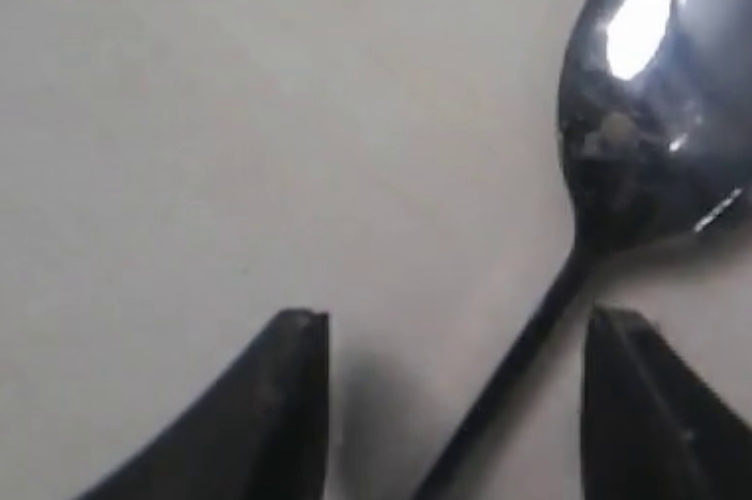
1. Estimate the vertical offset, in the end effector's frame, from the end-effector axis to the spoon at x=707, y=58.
3.6 cm up
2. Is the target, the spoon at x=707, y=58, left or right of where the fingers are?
right
